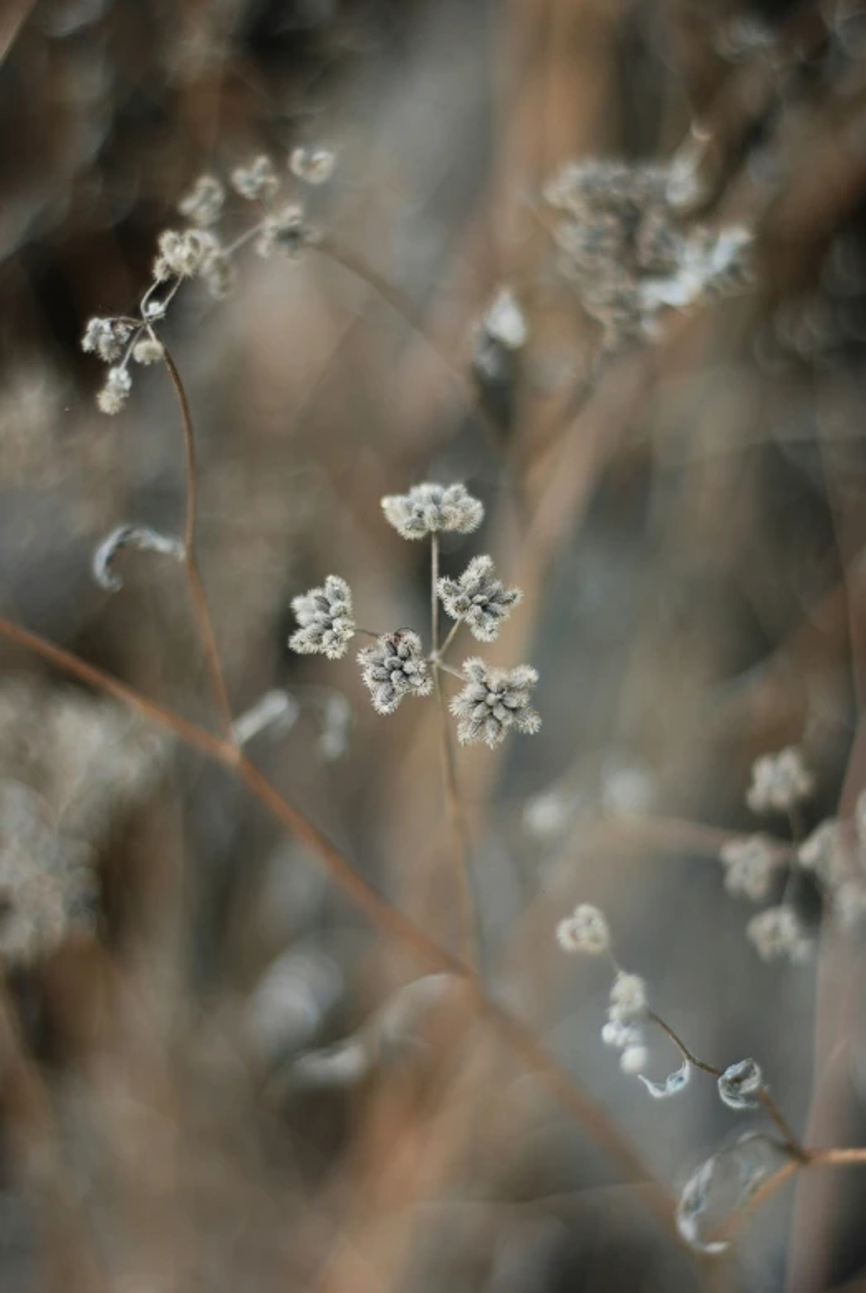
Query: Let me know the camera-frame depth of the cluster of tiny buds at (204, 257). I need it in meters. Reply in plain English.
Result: Relative to the camera, the cluster of tiny buds at (204, 257) sits at a depth of 0.133 m.
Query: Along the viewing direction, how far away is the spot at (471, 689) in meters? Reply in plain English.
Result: The distance between the camera and the spot at (471, 689) comes out to 0.119 m.
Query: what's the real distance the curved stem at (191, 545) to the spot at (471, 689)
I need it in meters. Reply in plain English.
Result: The curved stem at (191, 545) and the spot at (471, 689) sit about 0.036 m from each other.
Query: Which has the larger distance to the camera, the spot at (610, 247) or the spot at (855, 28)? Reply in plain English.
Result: Of the spot at (610, 247) and the spot at (855, 28), the one farther from the camera is the spot at (855, 28).
